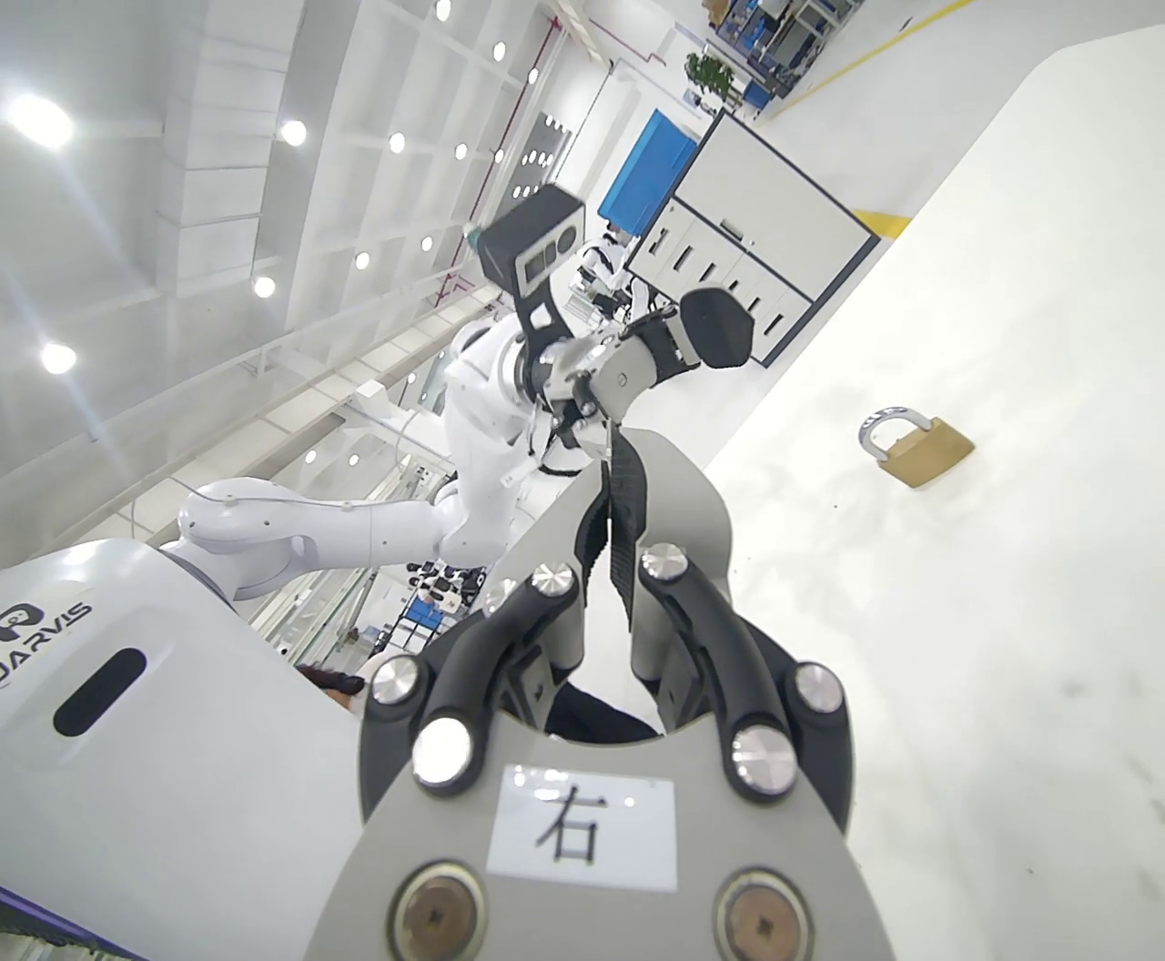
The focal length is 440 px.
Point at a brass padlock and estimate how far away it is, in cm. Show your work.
Position in the image: (932, 449)
Opposite edges: (892, 475), (930, 419)
Span in pixels = √((930 − 892)² + (475 − 419)²) = 68 px
Physical span ≈ 4.1 cm
Depth = focal length × physical span ÷ span in pixels = 440 × 4.1 ÷ 68 = 26.5 cm
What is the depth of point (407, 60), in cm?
332.3
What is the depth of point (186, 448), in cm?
356.7
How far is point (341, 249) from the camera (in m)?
3.91
